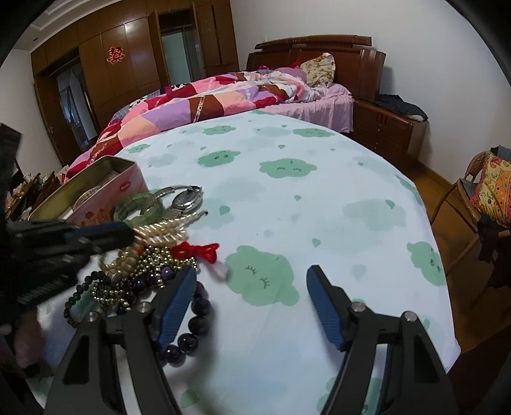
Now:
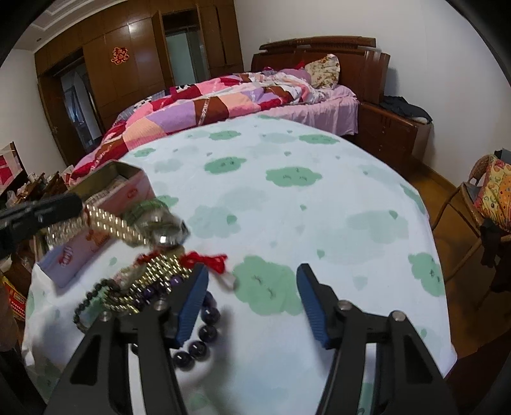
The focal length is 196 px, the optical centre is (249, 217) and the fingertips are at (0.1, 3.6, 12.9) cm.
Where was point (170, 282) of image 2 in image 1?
[161, 274]
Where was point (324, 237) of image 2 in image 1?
[319, 226]
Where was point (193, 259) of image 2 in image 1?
[184, 249]
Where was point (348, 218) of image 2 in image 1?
[344, 208]
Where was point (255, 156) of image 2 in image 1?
[249, 149]
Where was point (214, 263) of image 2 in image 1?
[206, 253]
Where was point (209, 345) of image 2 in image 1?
[200, 338]
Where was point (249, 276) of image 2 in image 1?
[242, 266]
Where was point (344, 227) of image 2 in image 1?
[340, 216]
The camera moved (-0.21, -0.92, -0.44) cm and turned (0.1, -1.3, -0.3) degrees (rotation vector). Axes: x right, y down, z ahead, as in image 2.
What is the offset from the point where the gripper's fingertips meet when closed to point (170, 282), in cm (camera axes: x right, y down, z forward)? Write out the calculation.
Same point in image 1: (161, 274)
Lens distortion: too large to triangulate
Estimated depth ≈ 14.4 cm
Right of the camera ≈ -6.4 cm
Down from the camera ≈ 5.3 cm
From the fingertips = (right, down, depth) - fingertips = (-6.4, 5.3, 14.4) - (0.1, 3.6, 12.9) = (-6.5, 1.7, 1.5) cm
Between the fingers? no
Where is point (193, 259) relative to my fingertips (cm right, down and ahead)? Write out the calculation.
Same point in image 1: (184, 249)
Lens distortion: small
Corrected for the turn = (184, 249) rotated by (-0.1, 1.3, 0.3) degrees = (189, 249)
Parallax in y = 249 - 259 = -10 px
Pixels from centre = 249 - 217 = 32 px
Depth = (focal length × move down - pixels from centre × move ahead) / parallax = (196 × (-0.92) - 32 × (-0.44)) / (-10) = (-180.32 - (-14.08)) / (-10) = -166.24 / (-10) = 16.6 cm
Right of the camera ≈ -5.0 cm
Down from the camera ≈ 3.6 cm
From the fingertips = (right, down, depth) - fingertips = (-5.0, 3.6, 16.6) - (0.1, 3.6, 12.9) = (-5.1, 0.0, 3.7) cm
Between the fingers? no
